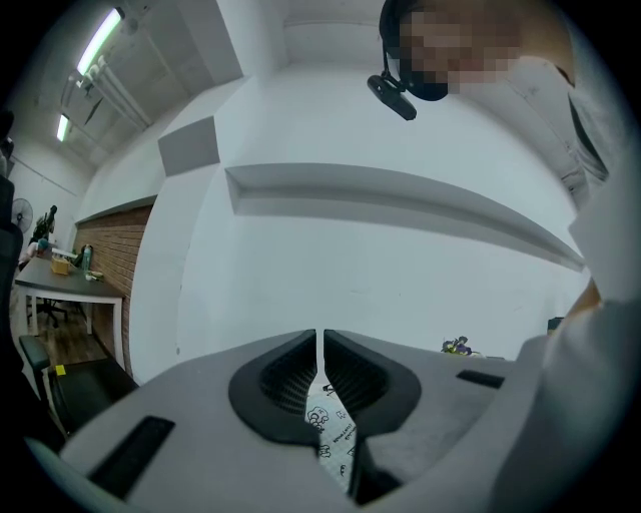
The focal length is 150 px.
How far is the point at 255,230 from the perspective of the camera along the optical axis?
0.64 metres

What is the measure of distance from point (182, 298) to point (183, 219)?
294 millimetres

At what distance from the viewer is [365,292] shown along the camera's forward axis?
55.8 cm

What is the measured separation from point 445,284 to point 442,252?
0.460 feet

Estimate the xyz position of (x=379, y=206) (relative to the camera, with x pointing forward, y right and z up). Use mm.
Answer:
(636, 268, 226)

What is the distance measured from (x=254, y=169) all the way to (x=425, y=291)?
0.87m

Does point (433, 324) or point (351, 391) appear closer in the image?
point (351, 391)

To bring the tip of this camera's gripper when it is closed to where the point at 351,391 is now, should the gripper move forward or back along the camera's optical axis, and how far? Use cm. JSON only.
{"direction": "back", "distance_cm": 4.0}

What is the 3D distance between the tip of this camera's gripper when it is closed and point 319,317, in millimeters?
467

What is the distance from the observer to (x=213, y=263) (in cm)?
54.3

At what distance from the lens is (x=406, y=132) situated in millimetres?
547

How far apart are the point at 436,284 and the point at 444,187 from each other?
41.3 cm

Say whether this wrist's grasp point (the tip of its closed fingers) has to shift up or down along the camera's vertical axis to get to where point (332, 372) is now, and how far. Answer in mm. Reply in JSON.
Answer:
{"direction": "down", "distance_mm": 27}

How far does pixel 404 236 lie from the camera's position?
0.60m

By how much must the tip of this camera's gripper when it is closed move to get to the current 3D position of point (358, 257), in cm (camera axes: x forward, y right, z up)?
(48.0, 14.6, 5.4)

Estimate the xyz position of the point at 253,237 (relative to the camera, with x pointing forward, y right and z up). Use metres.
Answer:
(0.630, -0.286, 0.084)

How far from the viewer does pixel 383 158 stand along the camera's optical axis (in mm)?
505

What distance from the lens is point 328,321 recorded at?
0.54 meters

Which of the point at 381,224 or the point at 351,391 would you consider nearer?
the point at 351,391

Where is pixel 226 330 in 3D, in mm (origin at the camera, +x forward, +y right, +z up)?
(544, -388, -308)

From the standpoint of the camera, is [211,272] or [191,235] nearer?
[191,235]

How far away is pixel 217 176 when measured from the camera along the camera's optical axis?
511mm

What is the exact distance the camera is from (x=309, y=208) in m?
0.65

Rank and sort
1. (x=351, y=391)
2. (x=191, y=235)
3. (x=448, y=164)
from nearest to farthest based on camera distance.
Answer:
(x=351, y=391)
(x=191, y=235)
(x=448, y=164)

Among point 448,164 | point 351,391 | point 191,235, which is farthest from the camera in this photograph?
point 448,164

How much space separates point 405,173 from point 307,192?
0.42 metres

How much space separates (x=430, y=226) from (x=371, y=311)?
0.47 metres
